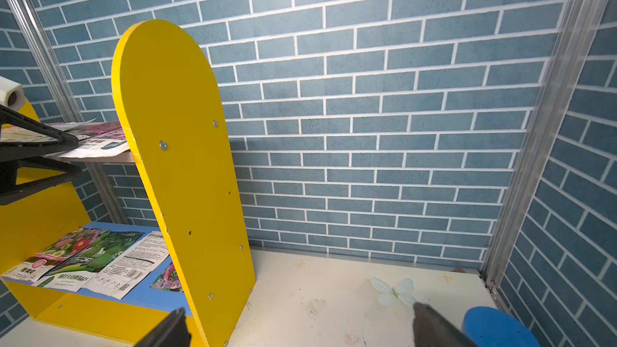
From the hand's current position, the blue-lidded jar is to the right.
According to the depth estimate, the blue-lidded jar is 27.6 centimeters from the camera.
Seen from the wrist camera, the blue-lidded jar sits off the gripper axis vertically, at 18.0 centimeters down.
